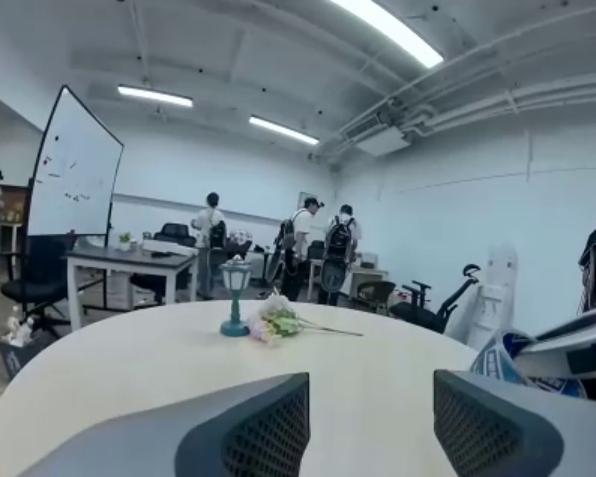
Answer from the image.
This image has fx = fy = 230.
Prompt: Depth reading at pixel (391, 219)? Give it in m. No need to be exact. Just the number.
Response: 3.8

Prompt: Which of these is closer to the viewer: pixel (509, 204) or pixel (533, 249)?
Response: pixel (533, 249)

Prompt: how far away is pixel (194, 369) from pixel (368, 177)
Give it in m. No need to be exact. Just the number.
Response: 4.9

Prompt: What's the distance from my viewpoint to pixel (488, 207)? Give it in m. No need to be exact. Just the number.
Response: 2.1

